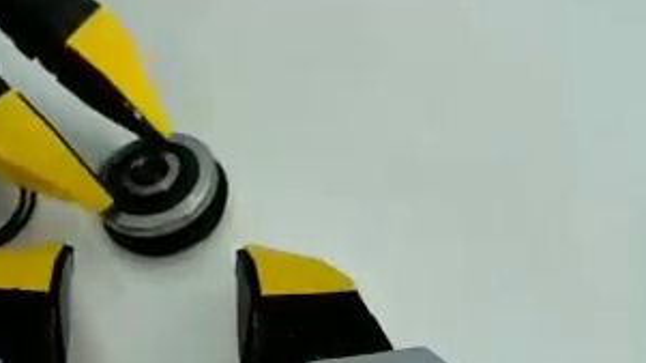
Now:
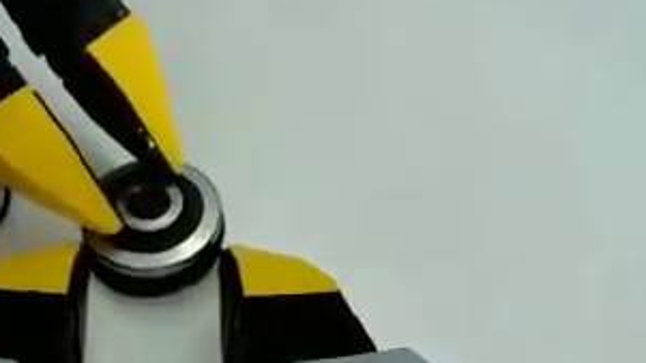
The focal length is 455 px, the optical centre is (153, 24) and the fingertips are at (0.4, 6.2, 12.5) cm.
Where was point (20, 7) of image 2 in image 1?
[7, 21]
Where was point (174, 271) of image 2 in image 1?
[179, 227]
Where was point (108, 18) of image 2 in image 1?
[81, 14]
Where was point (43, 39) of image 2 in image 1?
[32, 44]
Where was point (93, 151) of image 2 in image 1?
[91, 135]
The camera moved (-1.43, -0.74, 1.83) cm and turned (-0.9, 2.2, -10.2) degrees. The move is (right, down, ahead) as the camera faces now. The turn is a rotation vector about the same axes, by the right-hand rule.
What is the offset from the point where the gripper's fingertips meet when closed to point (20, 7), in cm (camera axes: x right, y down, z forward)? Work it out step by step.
Same point in image 1: (7, 21)
Lens distortion: too large to triangulate
Depth by eye ≈ 13.9 cm
Right of the camera = (x − centre x) × depth ÷ focal length = (20 − 153) × 13.9 ÷ 455 = -4.1 cm
Down from the camera = (y − centre y) × depth ÷ focal length = (7 − 24) × 13.9 ÷ 455 = -0.5 cm
From the fingertips = (right, down, depth) − fingertips = (-4.1, -0.5, 13.9) − (0.4, 6.2, 12.5) = (-4.5, -6.7, 1.4) cm
Between the fingers? no
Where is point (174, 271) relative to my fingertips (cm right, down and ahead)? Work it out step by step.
Same point in image 1: (179, 227)
Lens distortion: too large to triangulate
Depth by eye ≈ 11.1 cm
Right of the camera ≈ 0.6 cm
Down from the camera ≈ 6.7 cm
From the fingertips = (right, down, depth) − fingertips = (0.6, 6.7, 11.1) − (0.4, 6.2, 12.5) = (0.2, 0.5, -1.4) cm
Between the fingers? yes
